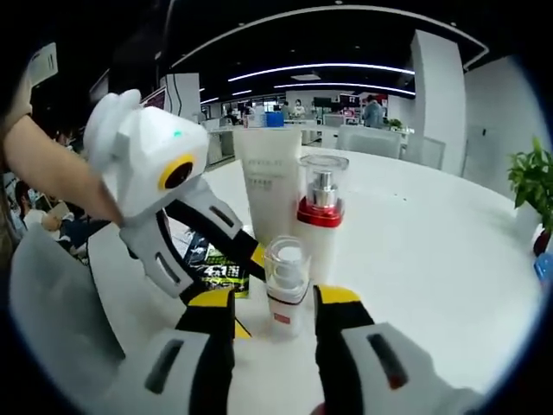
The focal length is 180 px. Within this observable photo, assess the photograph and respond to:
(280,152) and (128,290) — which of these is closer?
(280,152)

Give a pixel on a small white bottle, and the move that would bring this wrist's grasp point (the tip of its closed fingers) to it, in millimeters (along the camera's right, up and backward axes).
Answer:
[285,285], offset (-4, 3, 14)

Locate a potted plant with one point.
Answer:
(535,181)

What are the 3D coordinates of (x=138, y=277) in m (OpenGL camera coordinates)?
(-0.228, -0.118, -0.225)

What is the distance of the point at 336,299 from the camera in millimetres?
77

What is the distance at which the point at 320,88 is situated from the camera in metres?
4.730

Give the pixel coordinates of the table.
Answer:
(432, 259)

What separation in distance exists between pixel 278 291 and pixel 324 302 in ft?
0.155

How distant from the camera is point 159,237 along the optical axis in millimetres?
113

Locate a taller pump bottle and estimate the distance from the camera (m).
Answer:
(320, 216), 0.135 m

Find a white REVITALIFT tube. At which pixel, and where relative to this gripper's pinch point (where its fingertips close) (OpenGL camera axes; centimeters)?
(270,190), offset (-1.5, 7.0, -3.0)

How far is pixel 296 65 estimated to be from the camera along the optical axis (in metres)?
3.602

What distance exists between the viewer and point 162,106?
462mm

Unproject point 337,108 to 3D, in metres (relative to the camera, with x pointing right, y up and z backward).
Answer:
(1.670, 2.618, -4.115)

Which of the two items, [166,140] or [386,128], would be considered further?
[386,128]

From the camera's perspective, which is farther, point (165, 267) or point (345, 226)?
point (345, 226)

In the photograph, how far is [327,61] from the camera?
10.713ft

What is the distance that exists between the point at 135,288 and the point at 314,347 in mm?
270

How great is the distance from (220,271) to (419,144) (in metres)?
1.953

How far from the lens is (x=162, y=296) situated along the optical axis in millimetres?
200

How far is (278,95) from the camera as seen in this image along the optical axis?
4.974 metres

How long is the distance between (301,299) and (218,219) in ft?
0.311

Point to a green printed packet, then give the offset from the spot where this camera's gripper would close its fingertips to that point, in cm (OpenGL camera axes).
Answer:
(216,272), offset (-9.6, -4.0, -11.5)
